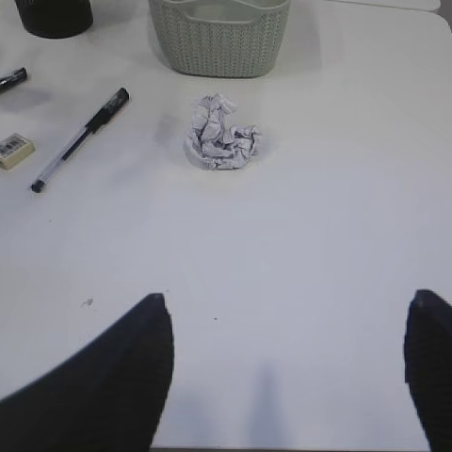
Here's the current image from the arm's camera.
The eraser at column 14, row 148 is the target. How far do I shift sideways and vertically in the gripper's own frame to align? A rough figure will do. 9 in left, then 2 in down.
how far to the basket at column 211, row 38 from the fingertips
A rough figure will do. ~17 in.
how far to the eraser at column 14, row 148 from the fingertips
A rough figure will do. ~16 in.
